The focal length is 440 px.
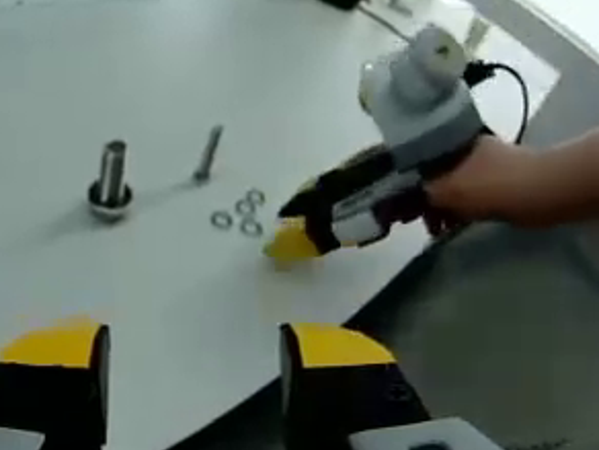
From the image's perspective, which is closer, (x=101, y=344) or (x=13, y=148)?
(x=101, y=344)

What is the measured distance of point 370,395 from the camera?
8.7 cm

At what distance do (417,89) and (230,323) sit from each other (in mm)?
203

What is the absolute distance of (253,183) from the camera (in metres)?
0.417

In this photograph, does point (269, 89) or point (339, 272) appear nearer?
point (339, 272)

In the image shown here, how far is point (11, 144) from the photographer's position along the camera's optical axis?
32.0 centimetres

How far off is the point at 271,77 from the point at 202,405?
17.63 inches

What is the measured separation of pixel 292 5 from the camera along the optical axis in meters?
0.819

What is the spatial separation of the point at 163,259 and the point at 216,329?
0.069 metres

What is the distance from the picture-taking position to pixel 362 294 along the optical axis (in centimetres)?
38.2

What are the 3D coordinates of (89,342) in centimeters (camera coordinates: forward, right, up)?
(9.1, -4.7, -2.9)

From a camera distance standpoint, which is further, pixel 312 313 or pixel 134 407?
pixel 312 313

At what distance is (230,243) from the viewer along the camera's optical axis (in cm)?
36.0

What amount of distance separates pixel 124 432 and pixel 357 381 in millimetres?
203

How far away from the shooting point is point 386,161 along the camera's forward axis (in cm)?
31.8

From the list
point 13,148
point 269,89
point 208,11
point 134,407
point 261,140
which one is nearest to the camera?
point 134,407

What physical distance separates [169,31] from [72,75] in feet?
0.633

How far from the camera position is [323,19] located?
32.65 inches

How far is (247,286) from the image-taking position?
0.339 m

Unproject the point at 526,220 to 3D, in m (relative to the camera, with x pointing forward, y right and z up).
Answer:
(0.279, 0.162, -0.005)

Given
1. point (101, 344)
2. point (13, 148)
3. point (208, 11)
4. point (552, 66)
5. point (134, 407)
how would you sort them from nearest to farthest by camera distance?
point (101, 344)
point (134, 407)
point (13, 148)
point (208, 11)
point (552, 66)

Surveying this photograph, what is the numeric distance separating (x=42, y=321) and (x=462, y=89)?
308 mm

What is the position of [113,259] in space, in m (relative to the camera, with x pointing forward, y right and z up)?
(0.303, -0.135, -0.029)
